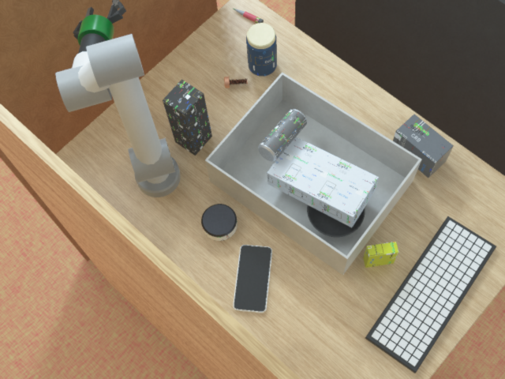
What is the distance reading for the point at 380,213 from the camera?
1.535 m

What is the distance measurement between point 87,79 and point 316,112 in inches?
24.10

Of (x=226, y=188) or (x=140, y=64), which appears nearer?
(x=140, y=64)

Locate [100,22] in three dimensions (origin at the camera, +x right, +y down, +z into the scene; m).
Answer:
(-0.327, -0.360, 1.488)

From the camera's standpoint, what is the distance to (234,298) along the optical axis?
158.5cm

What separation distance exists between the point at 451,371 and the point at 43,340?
146.6 cm

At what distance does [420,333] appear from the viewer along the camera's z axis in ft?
5.009

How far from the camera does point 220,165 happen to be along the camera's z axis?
1.697m

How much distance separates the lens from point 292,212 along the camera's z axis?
5.483ft

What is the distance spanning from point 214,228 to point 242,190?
115mm

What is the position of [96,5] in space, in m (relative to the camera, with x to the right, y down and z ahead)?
(-0.391, -0.462, 1.732)

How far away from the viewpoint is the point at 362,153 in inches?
68.00

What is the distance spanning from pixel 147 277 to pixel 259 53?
71.6 centimetres

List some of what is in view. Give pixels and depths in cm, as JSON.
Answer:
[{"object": "marker", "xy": [249, 16], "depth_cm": 189.7}]

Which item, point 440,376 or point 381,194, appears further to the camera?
point 440,376

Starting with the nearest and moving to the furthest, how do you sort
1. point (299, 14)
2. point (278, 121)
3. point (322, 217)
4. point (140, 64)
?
point (140, 64) < point (322, 217) < point (278, 121) < point (299, 14)

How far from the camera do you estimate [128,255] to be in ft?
4.009

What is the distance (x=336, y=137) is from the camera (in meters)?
1.748
